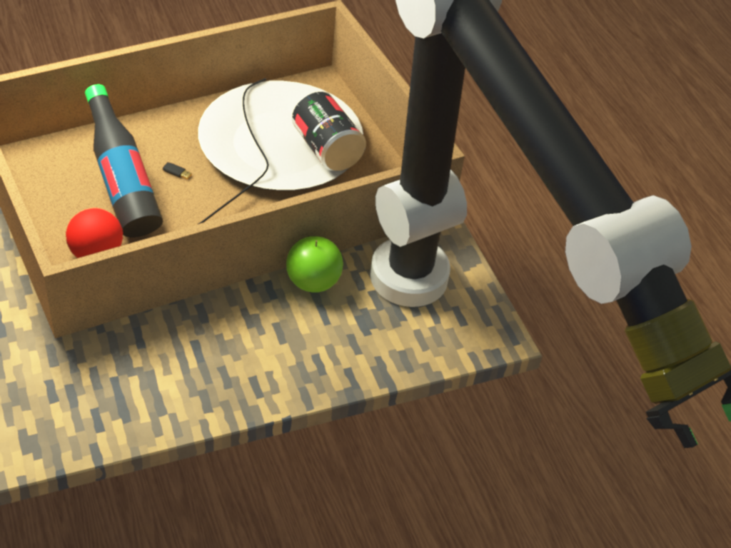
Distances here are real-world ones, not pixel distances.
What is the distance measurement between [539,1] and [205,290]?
2027mm

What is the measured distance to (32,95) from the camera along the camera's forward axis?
1.709 metres

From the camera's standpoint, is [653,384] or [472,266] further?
[472,266]

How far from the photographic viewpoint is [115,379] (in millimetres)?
1479

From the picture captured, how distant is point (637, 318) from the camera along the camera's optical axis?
1.138m

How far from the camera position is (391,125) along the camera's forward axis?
1.801m

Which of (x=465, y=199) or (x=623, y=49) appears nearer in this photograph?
(x=465, y=199)

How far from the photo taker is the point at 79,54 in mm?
2971

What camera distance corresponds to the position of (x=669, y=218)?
113.6 centimetres

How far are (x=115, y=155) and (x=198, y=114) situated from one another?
241mm

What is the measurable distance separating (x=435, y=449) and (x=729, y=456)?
583 millimetres

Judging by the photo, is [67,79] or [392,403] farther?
[67,79]

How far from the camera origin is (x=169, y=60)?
1.781m

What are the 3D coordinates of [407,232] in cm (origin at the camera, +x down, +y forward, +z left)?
(-5.2, 149.0, -5.4)

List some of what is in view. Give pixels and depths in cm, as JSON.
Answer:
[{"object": "plate", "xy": [270, 134], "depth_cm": 180.9}, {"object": "bottle", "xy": [122, 169], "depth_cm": 161.8}]

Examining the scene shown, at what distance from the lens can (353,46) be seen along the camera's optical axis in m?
1.846

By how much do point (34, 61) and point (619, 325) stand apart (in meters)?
1.584

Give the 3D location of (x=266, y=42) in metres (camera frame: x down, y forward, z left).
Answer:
(-0.367, 1.845, 0.156)
